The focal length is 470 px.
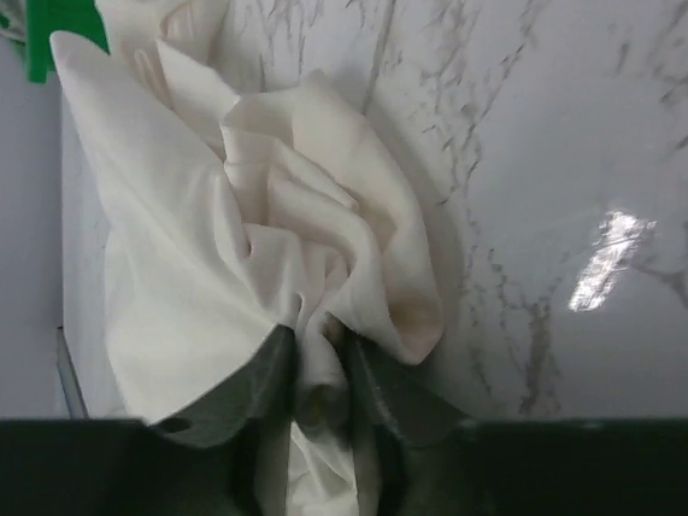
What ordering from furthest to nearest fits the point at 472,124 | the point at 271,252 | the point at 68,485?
the point at 271,252 → the point at 472,124 → the point at 68,485

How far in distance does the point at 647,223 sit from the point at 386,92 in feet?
0.254

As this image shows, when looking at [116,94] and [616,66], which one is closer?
[616,66]

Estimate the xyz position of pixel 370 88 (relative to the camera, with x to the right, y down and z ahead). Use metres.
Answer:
(0.008, -0.050, 0.141)

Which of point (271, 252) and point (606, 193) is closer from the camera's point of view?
point (606, 193)

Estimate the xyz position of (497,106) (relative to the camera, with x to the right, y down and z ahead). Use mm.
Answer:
(35, -34, 109)

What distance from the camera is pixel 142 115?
175 mm

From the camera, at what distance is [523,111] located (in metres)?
0.104

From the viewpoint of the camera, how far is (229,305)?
0.511ft

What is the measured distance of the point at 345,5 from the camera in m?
0.148

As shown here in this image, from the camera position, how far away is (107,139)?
0.175 metres

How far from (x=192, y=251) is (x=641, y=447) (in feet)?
0.478

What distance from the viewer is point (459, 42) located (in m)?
0.116

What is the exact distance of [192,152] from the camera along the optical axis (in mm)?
165

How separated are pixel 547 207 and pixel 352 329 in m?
0.056

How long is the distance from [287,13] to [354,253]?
3.99 inches

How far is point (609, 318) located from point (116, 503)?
0.299 feet

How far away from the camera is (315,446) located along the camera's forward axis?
0.418 ft

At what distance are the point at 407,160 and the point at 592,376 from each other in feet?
0.229

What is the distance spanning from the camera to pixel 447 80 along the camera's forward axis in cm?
11.9

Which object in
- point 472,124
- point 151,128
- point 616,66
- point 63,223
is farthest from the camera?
point 63,223

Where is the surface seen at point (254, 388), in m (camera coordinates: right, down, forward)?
(-0.018, 0.026, 0.092)

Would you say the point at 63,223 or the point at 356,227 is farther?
the point at 63,223
